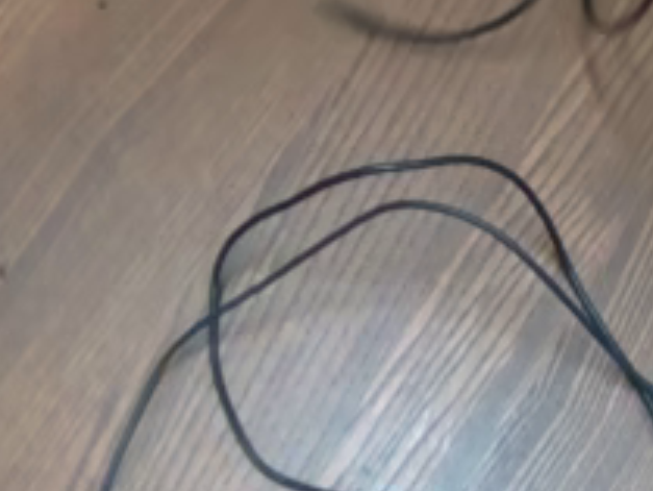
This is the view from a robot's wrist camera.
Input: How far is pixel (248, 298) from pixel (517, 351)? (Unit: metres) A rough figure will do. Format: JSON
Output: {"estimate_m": 0.15}
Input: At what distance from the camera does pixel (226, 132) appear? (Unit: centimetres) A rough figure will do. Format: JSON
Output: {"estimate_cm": 61}
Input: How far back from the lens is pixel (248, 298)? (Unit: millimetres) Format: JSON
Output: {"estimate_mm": 574}
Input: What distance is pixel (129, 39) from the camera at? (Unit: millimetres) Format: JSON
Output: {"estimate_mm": 649}
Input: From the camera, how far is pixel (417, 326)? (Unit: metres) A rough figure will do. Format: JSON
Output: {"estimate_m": 0.55}
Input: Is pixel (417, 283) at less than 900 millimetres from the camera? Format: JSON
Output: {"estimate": true}
